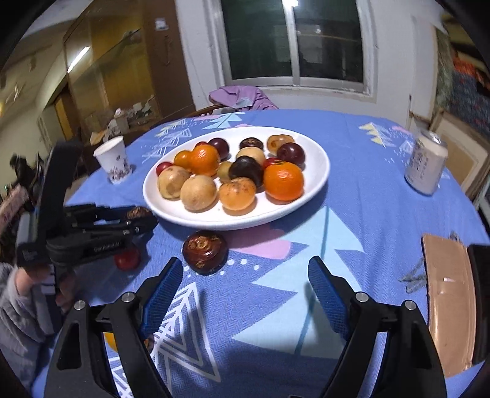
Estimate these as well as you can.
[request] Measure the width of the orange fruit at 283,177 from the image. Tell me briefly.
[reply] 4.3 cm, roughly.
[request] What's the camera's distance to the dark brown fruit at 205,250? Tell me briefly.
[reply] Depth: 16.0 cm.
